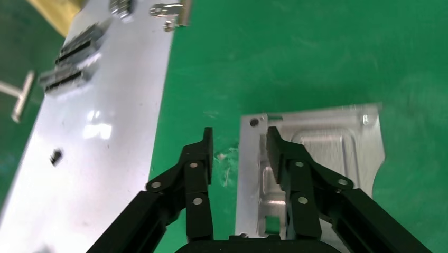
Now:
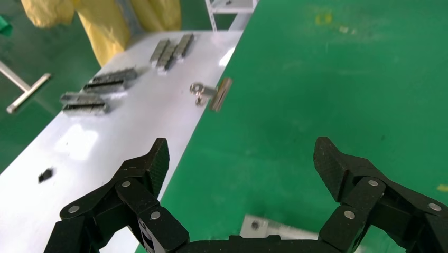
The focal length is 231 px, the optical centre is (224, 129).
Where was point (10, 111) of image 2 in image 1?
[16, 119]
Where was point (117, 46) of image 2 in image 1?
[71, 8]
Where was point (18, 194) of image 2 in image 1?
[40, 180]
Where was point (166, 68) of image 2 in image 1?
[129, 12]
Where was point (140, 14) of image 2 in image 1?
out of view
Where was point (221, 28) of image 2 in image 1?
out of view
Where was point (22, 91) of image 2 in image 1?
[16, 97]
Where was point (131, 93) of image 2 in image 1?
[103, 51]
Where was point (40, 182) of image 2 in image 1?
[54, 164]
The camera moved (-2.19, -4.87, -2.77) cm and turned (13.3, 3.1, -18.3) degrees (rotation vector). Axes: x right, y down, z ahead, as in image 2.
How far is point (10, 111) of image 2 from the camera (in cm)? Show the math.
Same point in image 1: (16, 119)
Lens distortion: small
Corrected for the turn = (16, 119) rotated by (-13.3, -3.1, 18.3) degrees = (2, 103)
Shift in x = 2 - 10 = -8 px, too small to triangulate
Estimated depth ~ 152.9 cm
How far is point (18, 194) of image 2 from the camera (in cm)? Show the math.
Same point in image 1: (40, 180)
Lens distortion: small
Corrected for the turn = (40, 180) rotated by (-13.3, -3.1, 18.3) degrees = (-8, 172)
Shift in x = -8 - 18 = -26 px
Pixels from centre = -8 - 224 = -232 px
Depth = (focal length * move right - pixels from centre * move ahead) / shift = (231 * (-2.19) - (-232) * (-2.77)) / (-26) = (-505.89 - 642.64) / (-26) = -1148.53 / (-26) = 44.2 cm
